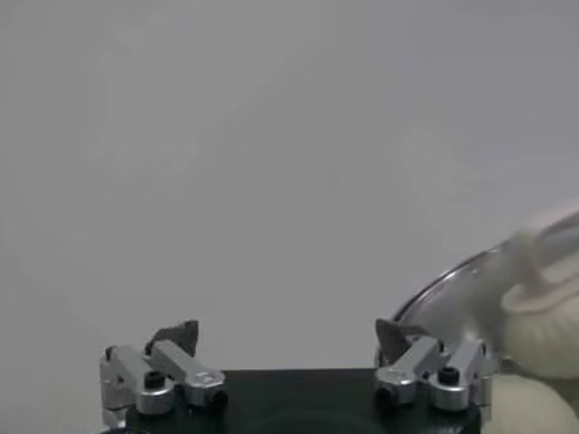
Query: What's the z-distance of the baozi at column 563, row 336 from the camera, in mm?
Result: Around 325 mm.
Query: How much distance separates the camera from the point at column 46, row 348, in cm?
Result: I'd estimate 56.0 cm.
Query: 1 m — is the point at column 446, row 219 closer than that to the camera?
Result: yep
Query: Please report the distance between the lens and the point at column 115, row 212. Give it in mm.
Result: Somewhere near 553 mm.
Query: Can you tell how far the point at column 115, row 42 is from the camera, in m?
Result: I'd say 0.536 m.
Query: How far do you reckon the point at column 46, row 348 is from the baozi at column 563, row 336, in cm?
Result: approx 57.3 cm
